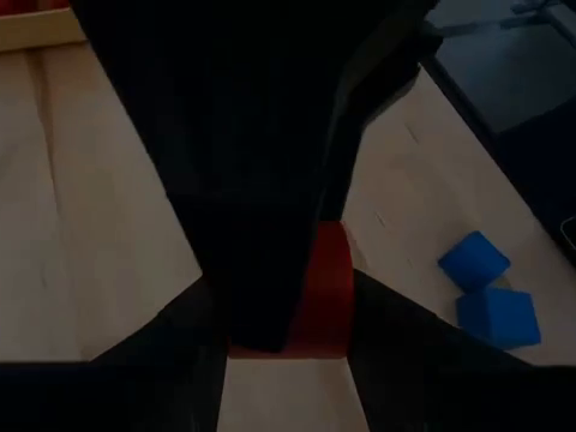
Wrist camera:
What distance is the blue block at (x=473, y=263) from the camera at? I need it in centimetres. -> 24.8 centimetres
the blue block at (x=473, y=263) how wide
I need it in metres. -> 0.034 metres
